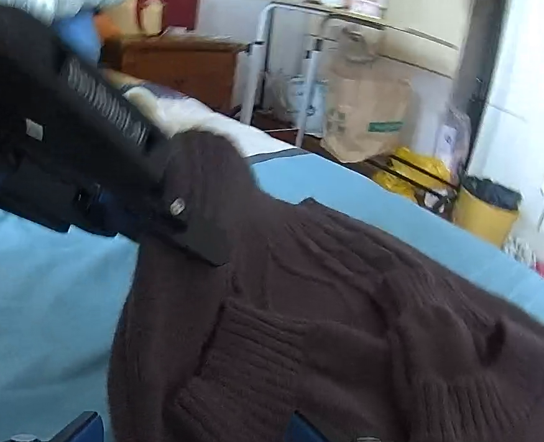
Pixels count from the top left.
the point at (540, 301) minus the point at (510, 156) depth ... -3.9 ft
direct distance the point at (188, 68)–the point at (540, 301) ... 3.9 ft
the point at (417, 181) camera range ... 5.8 ft
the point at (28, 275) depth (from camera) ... 1.1 ft
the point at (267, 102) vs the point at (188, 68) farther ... the point at (267, 102)
